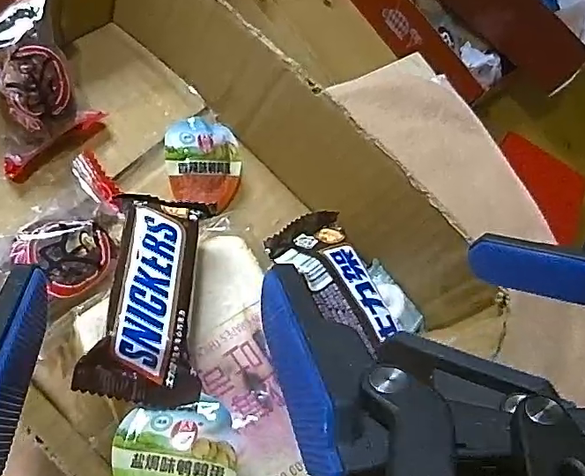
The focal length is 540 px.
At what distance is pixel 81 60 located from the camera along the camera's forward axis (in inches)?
9.92

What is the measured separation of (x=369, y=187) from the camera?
0.808ft

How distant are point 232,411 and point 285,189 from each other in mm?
123

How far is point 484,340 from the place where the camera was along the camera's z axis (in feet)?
0.75

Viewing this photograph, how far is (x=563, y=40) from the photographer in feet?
2.04

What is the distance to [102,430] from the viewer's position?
19.5 centimetres

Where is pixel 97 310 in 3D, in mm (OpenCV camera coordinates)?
(-69, 28, 187)

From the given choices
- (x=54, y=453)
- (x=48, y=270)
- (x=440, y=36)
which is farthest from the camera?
(x=440, y=36)

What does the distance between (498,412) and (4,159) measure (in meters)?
0.21

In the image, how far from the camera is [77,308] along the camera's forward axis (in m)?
0.19

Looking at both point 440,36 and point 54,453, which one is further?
point 440,36

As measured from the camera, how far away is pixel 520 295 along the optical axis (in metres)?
0.32

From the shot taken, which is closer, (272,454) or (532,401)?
(532,401)

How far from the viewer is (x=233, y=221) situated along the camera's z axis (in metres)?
0.26

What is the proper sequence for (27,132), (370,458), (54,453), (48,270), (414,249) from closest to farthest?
(370,458), (54,453), (48,270), (27,132), (414,249)

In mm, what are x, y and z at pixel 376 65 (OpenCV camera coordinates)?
(120, -225, 703)

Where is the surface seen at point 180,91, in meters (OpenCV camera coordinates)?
(-0.057, -0.075, 0.266)

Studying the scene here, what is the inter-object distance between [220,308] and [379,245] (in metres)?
0.10

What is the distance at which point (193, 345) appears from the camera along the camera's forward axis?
0.19 metres

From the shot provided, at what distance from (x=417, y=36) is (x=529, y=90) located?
0.951 ft

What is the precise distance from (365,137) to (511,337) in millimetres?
166

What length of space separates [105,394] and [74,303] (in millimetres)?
41

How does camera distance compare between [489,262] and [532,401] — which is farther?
[489,262]
